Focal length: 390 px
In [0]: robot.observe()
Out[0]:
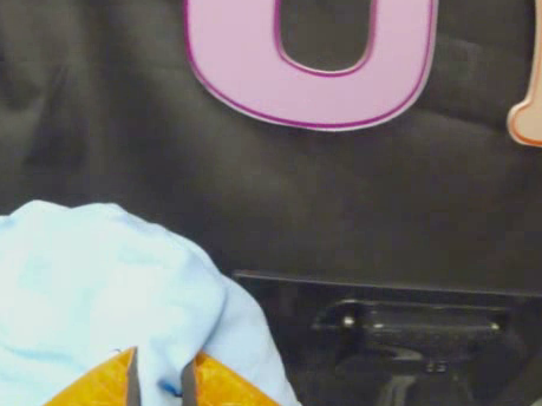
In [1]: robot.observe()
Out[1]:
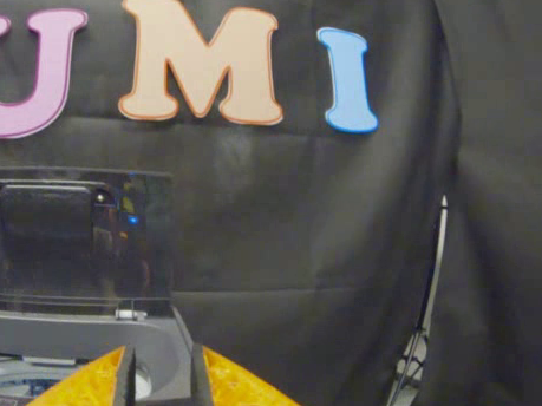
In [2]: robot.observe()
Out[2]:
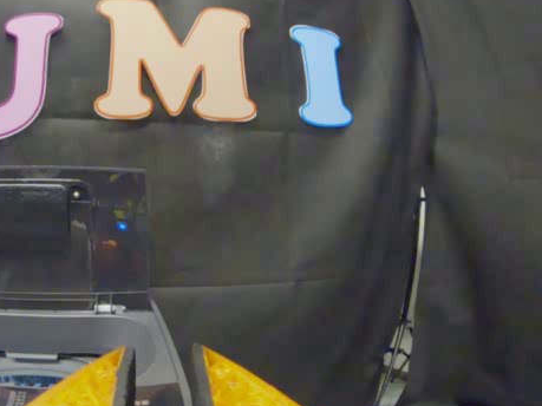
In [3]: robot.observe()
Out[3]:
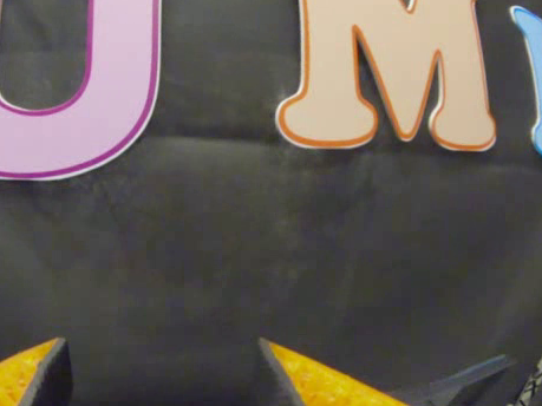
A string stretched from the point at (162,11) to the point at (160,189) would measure 189 mm.
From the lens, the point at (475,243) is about 456 mm away.
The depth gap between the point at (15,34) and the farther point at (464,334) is 207 mm.
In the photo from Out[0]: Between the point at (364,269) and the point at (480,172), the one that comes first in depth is the point at (480,172).
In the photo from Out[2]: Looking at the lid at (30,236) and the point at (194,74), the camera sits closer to the lid at (30,236).
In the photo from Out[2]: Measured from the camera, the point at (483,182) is 906 mm away.
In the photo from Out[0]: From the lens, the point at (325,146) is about 442 mm away.
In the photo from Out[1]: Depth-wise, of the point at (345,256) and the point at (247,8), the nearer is the point at (247,8).
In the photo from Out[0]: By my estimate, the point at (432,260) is 496 mm from the camera.
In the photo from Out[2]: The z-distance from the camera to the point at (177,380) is 334 mm.
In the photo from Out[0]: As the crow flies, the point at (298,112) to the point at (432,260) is 288 mm.
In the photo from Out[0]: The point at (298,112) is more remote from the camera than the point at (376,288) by 140 mm.
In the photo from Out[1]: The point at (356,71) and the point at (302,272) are 529 mm apart.
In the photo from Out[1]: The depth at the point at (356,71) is 845 mm.
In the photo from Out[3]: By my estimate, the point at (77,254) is 332 mm from the camera.
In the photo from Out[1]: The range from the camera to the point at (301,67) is 785 mm.
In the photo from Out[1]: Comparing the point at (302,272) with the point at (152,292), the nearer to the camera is the point at (152,292).
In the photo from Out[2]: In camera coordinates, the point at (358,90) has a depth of 907 mm.
